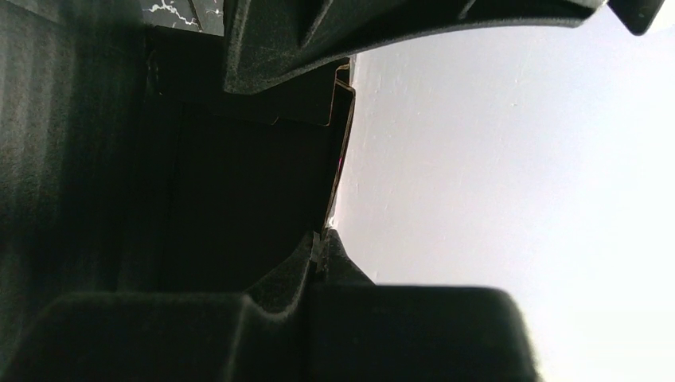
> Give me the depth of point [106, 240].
13.5 centimeters.
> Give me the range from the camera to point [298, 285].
8.3 centimeters.
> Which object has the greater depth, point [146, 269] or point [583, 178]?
Point [583, 178].
